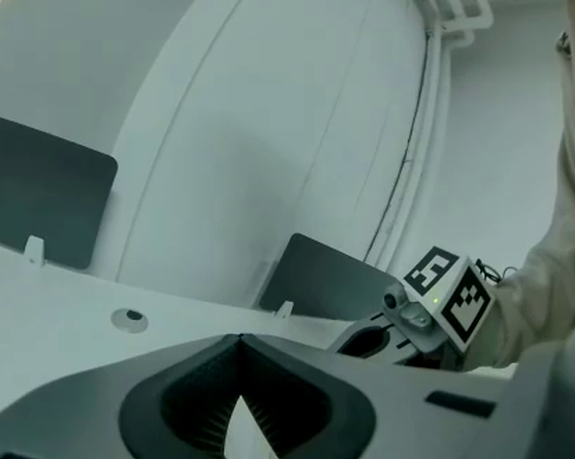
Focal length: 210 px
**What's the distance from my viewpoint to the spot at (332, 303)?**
0.752m.

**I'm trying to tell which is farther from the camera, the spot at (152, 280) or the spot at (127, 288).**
The spot at (152, 280).

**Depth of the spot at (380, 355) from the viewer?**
0.187m.

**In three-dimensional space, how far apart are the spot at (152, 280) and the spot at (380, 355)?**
0.524m.

